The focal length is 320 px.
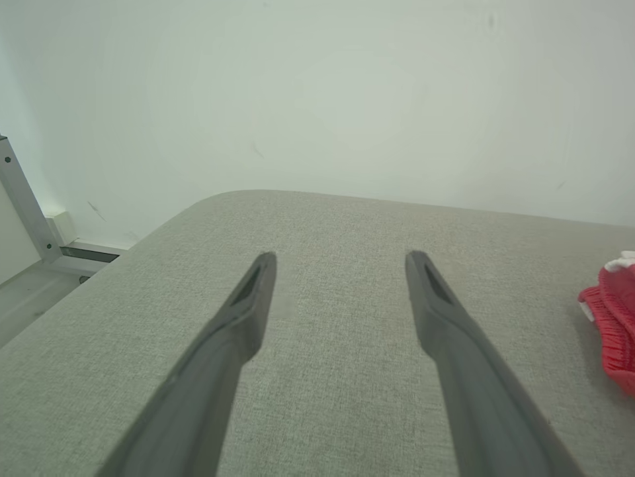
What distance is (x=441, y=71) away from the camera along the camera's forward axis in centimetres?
53.4

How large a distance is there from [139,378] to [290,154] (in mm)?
519

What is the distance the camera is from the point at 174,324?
0.266 m

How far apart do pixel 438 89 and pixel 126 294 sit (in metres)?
0.545

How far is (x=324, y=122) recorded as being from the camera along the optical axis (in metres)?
0.619

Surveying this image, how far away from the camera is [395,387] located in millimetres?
207

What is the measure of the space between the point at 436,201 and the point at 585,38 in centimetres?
33.3

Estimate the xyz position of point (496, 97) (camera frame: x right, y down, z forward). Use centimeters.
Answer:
(29.9, -23.7, 52.9)

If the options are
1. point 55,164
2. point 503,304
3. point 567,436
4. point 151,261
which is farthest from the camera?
point 55,164

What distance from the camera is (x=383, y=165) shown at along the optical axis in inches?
24.76

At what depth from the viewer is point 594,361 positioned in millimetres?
211

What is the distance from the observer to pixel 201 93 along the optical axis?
654mm

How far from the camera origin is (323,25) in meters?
0.548

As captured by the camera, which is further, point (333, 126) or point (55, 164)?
point (55, 164)

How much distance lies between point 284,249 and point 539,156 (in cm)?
49.8

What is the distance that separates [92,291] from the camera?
322 mm

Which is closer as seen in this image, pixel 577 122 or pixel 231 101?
pixel 577 122

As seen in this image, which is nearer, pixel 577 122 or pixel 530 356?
pixel 530 356

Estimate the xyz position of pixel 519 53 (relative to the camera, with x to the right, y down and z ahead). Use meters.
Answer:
(0.318, -0.293, 0.494)

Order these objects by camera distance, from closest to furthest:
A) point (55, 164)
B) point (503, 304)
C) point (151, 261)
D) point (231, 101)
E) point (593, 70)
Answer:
1. point (503, 304)
2. point (151, 261)
3. point (593, 70)
4. point (231, 101)
5. point (55, 164)

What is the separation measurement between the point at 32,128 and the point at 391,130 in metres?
0.850

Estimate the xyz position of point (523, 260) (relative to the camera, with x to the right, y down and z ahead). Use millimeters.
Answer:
(213, 23, 319)

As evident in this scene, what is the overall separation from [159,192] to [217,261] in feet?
1.774
